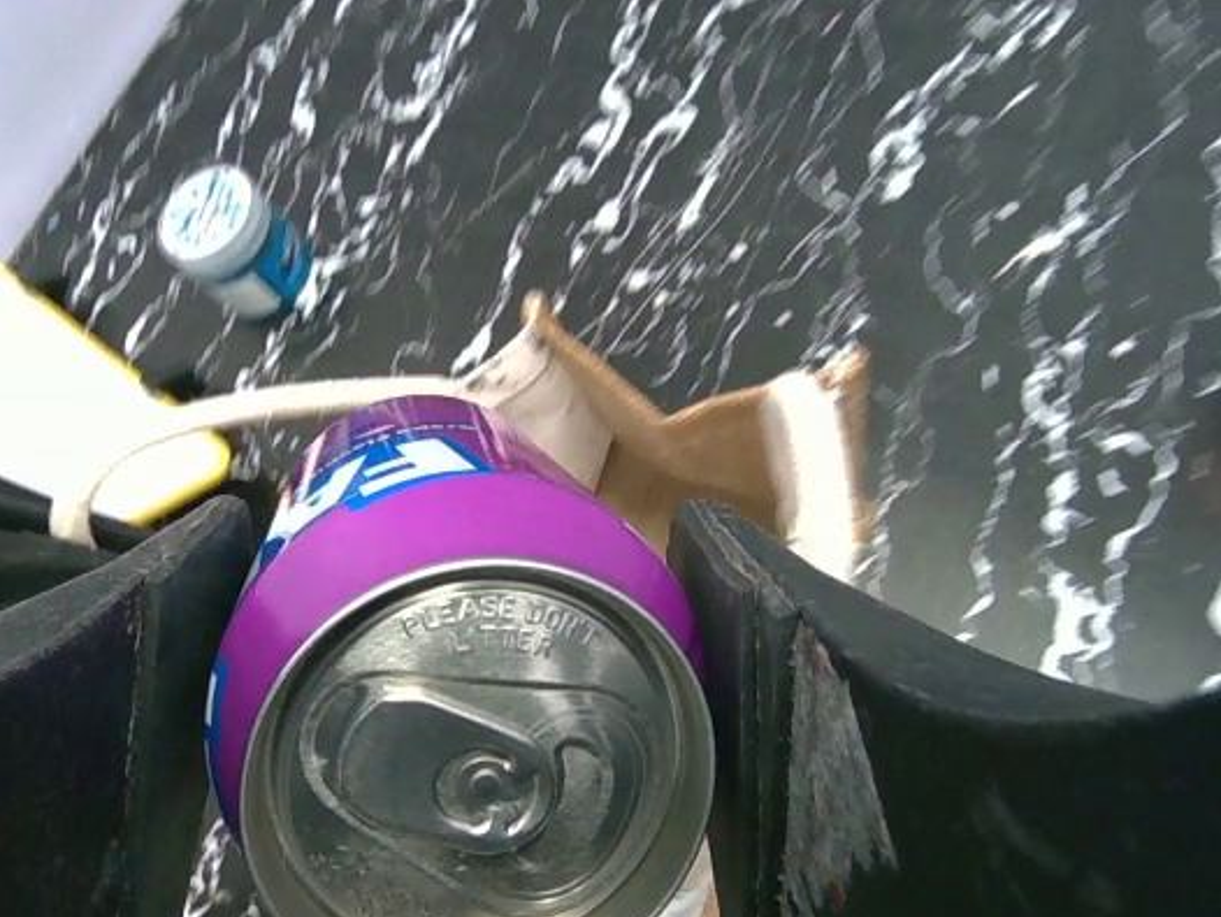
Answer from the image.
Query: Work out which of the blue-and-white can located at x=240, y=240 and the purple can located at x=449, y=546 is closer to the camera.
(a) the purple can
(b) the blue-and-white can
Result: (a) the purple can
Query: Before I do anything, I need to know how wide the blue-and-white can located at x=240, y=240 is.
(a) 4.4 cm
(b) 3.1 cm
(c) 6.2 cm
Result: (c) 6.2 cm
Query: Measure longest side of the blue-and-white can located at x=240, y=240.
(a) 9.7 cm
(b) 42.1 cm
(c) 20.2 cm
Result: (a) 9.7 cm
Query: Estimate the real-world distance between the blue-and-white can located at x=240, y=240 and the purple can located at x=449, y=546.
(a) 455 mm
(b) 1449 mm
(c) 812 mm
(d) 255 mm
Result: (a) 455 mm
